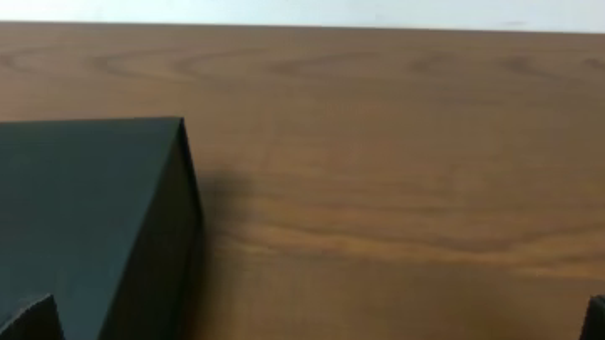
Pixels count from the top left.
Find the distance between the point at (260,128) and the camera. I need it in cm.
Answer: Roughly 45.4 cm.
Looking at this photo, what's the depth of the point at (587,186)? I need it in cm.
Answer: The camera is 37.3 cm from the point at (587,186).
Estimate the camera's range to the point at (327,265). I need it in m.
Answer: Somewhere near 0.333 m.
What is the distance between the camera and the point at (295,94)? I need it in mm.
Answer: I'd estimate 496 mm.
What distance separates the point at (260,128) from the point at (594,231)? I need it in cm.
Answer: That's roughly 25.8 cm.
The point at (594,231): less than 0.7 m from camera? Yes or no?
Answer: Yes.
